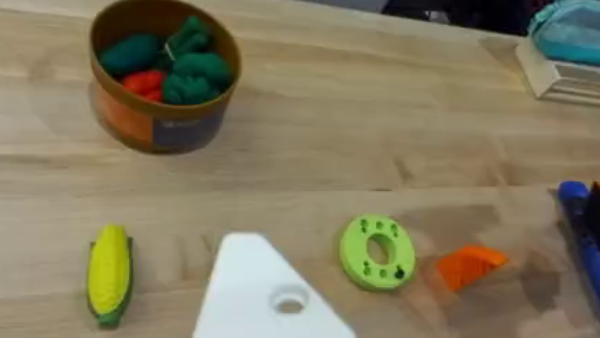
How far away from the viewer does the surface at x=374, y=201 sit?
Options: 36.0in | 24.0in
24.0in

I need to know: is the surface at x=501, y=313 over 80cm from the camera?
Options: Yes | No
No

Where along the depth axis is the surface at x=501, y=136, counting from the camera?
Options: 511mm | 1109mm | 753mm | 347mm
753mm

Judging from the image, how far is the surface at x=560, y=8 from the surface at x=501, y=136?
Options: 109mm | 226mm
226mm

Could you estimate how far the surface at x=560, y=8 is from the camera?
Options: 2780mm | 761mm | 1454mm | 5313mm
761mm

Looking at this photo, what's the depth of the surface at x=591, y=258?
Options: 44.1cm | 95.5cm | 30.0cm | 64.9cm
64.9cm

